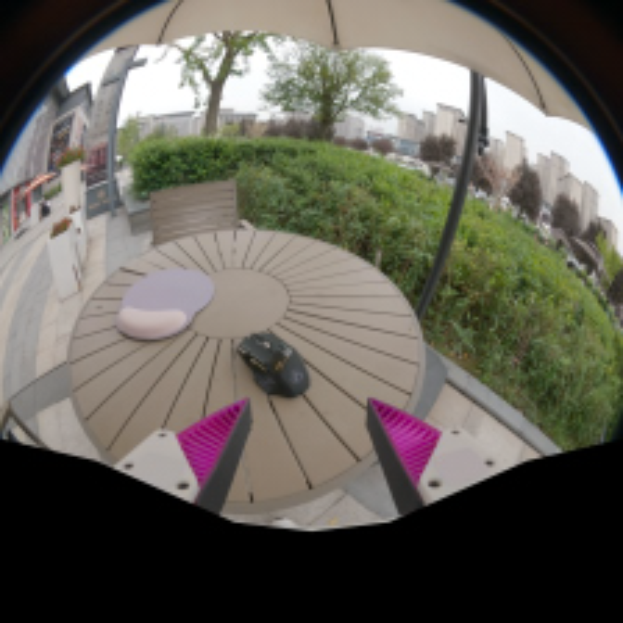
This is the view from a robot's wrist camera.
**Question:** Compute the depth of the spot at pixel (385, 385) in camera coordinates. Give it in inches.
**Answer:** The z-distance from the camera to the spot at pixel (385, 385) is 14.7 in.

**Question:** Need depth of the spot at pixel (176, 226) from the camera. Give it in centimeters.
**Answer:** The distance from the camera to the spot at pixel (176, 226) is 105.5 cm.

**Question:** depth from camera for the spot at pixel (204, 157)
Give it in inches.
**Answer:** In this image, the depth of the spot at pixel (204, 157) is roughly 111.2 in.

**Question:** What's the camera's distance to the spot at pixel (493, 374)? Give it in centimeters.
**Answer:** Looking through the camera, the spot at pixel (493, 374) is about 130.2 cm away.

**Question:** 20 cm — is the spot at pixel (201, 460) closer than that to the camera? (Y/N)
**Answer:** Y

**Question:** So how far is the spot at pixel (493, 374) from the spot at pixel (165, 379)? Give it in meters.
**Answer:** The spot at pixel (493, 374) and the spot at pixel (165, 379) sit about 1.827 m from each other.

